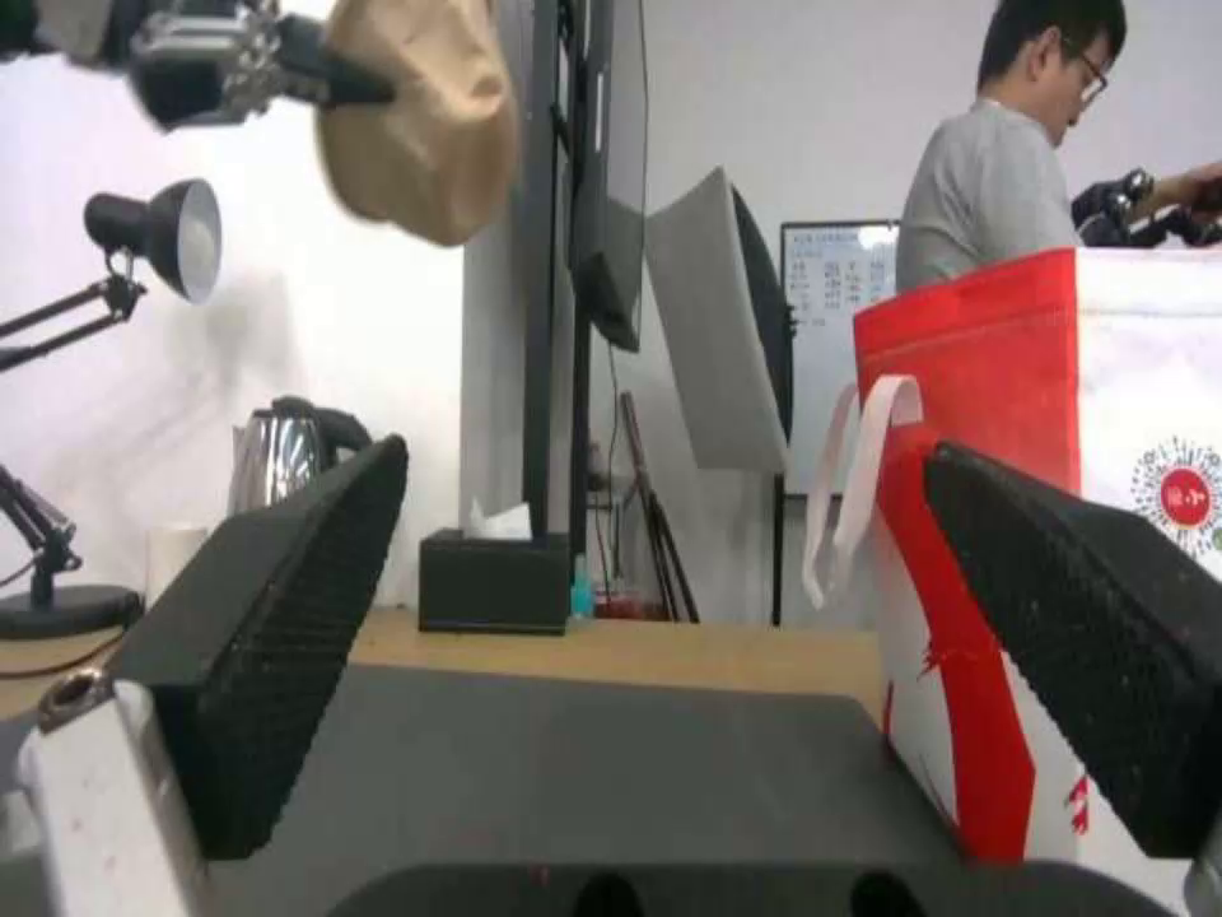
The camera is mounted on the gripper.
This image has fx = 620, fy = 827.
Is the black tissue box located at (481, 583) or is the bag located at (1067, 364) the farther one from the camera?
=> the black tissue box
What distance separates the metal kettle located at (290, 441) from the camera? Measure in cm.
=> approximately 85.6 centimeters
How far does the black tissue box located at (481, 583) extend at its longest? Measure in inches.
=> approximately 7.9 inches
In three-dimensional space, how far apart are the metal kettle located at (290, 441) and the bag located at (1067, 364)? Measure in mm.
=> approximately 866 millimeters
